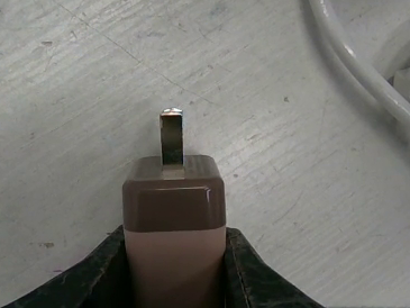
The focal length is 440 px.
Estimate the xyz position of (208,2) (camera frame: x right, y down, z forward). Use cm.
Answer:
(0.1, -5.0, 15.0)

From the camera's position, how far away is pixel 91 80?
14.2cm

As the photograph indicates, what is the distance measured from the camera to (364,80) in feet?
0.505

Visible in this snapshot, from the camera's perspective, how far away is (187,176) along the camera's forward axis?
0.381ft

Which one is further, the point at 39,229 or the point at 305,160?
the point at 305,160

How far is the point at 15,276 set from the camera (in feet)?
0.463

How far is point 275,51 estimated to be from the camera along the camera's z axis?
15.9cm

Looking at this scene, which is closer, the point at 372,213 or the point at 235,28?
the point at 235,28

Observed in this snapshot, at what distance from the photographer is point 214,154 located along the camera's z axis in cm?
15.6

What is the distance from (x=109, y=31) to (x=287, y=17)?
0.062 metres

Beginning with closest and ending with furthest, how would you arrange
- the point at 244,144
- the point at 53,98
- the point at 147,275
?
the point at 147,275, the point at 53,98, the point at 244,144

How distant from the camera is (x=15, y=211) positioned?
0.139 meters

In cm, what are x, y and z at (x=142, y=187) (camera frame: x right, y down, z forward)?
(-1.6, 0.8, 11.1)

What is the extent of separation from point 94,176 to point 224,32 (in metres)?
0.065

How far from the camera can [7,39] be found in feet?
0.438

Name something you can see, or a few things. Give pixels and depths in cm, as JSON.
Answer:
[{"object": "brown plug", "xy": [174, 264], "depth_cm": 11.2}]

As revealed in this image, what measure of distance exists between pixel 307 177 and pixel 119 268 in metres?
0.089
